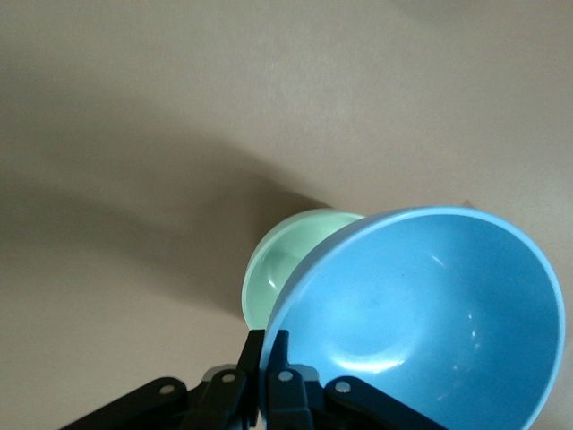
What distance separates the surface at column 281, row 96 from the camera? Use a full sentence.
Along the camera's viewing axis, the surface at column 281, row 96 is 273 millimeters out.
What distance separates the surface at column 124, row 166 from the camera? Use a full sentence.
Along the camera's viewing axis, the surface at column 124, row 166 is 265 millimeters out.
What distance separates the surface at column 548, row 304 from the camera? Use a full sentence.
Along the camera's viewing axis, the surface at column 548, row 304 is 143 millimeters out.
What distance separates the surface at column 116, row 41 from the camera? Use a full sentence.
Along the camera's viewing axis, the surface at column 116, row 41 is 236 millimeters out.
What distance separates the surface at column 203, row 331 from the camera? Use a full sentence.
Along the camera's viewing axis, the surface at column 203, row 331 is 332 millimeters out.
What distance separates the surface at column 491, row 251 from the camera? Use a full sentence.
Along the camera's viewing axis, the surface at column 491, row 251 is 149 millimeters out.
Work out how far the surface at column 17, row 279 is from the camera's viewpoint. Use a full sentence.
Relative to the camera, the surface at column 17, row 279 sits at a depth of 277 millimeters.
